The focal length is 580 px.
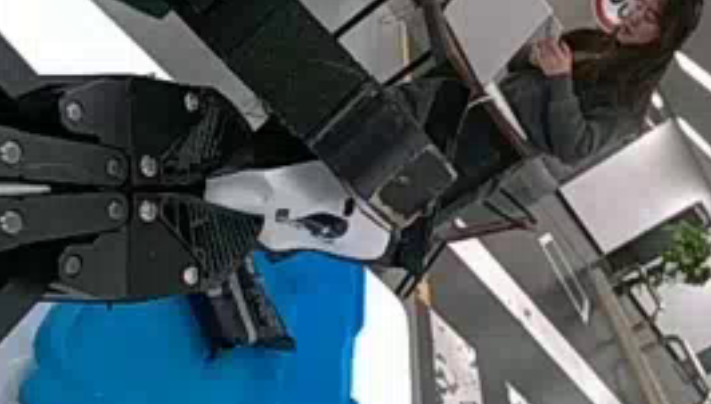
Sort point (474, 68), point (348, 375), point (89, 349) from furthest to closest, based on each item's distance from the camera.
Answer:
point (474, 68)
point (348, 375)
point (89, 349)

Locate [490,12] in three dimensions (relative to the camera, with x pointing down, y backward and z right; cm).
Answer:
(-47.6, -140.7, 33.9)

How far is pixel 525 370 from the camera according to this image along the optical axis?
3605 mm

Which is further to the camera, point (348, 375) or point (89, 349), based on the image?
point (348, 375)

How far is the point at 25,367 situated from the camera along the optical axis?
38.5cm

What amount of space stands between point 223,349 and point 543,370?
3851 millimetres

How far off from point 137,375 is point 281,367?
0.143 m

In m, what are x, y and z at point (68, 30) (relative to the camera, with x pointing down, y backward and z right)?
(-0.168, -0.608, -0.277)

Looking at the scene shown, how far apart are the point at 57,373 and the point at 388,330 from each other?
50.5 cm

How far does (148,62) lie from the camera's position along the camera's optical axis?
684 millimetres

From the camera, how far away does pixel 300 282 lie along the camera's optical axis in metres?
0.634

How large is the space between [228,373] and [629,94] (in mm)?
1564

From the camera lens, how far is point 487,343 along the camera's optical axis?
3335mm

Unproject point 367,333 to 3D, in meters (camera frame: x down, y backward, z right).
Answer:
(0.162, -0.731, 0.018)

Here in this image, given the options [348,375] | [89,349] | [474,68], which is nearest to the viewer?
[89,349]

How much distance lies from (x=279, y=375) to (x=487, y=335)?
3.071 m

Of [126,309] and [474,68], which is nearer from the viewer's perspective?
[126,309]

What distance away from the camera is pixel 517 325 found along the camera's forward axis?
4.014m

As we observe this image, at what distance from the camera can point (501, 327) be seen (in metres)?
3.690

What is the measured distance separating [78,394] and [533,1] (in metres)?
1.270

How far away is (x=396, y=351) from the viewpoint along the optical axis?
2.497ft

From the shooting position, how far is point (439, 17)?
1550 millimetres
